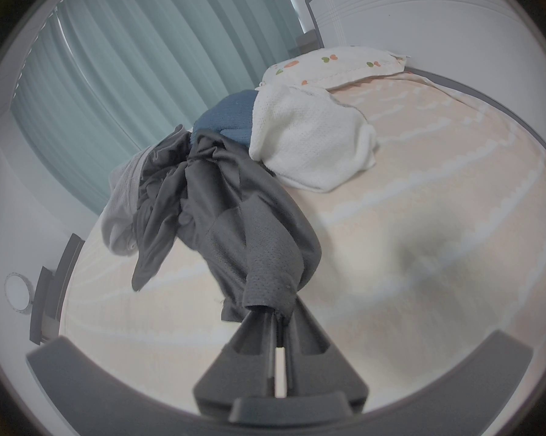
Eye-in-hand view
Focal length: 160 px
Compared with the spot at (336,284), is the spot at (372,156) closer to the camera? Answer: No
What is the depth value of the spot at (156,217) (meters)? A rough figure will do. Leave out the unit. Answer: 0.21
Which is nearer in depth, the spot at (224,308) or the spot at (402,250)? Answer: spot at (402,250)
